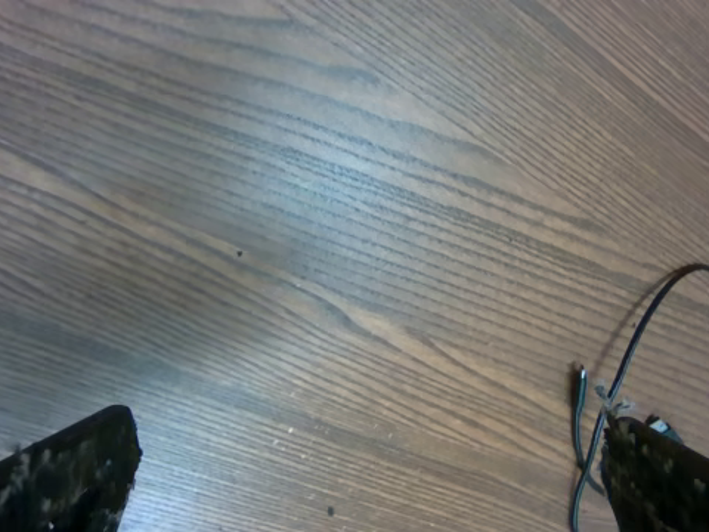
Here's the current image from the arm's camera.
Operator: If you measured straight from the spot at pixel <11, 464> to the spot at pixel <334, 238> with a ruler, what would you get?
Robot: 213 millimeters
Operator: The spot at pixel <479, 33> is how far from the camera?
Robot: 278 millimeters
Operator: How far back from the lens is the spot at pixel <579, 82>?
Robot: 302 millimeters
